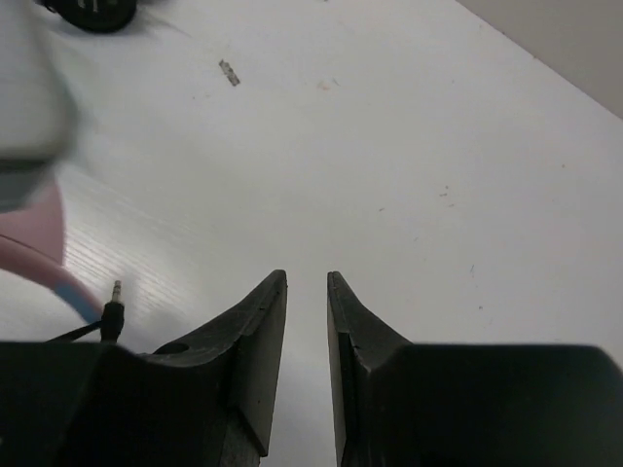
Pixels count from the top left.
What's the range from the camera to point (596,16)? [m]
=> 0.468
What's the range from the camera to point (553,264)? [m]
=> 0.437
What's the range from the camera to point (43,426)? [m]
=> 0.030
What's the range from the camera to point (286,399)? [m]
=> 0.307
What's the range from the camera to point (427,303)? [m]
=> 0.373
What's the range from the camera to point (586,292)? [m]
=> 0.441
